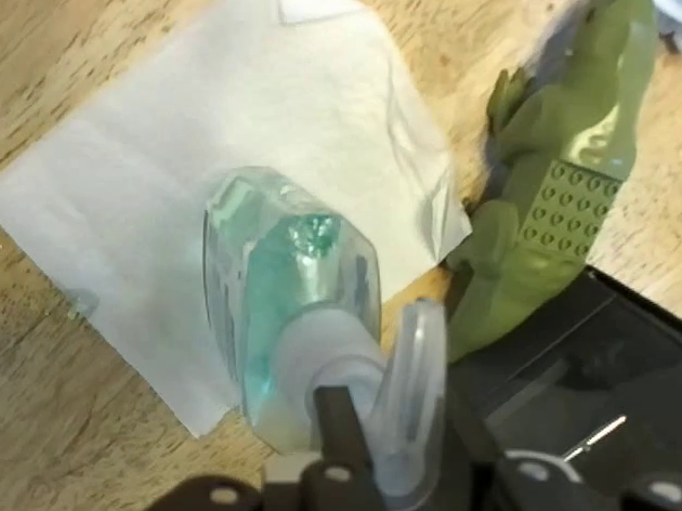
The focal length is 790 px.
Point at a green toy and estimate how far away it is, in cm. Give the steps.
Location: (556, 188)
Endpoints: (508, 333), (596, 0)
Apparent span = √((596 - 508)² + (333 - 0)²) = 344 px
Physical span ≈ 12.9 cm
Depth = focal length · physical span / apparent span = 790 · 12.9 / 344 = 29.6 cm
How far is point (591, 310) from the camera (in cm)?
32.3
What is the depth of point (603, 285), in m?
0.326
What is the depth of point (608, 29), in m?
0.286
